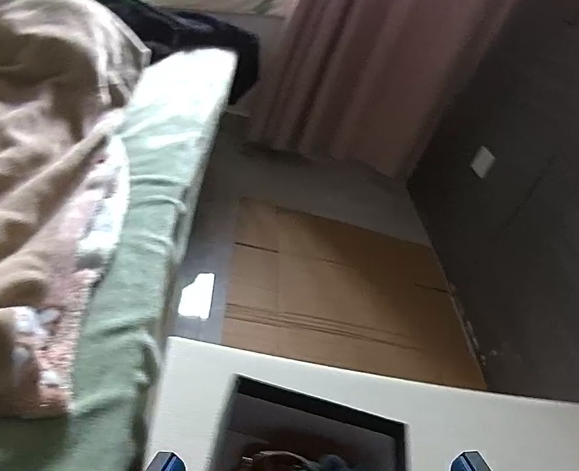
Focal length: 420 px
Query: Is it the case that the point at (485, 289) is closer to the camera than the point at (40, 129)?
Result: no
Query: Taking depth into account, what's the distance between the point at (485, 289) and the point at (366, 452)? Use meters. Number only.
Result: 1.016
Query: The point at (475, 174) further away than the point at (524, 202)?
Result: yes
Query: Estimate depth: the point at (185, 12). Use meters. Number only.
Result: 1.042
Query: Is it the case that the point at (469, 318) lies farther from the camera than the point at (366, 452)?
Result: yes
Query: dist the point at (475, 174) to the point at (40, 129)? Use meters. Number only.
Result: 1.263
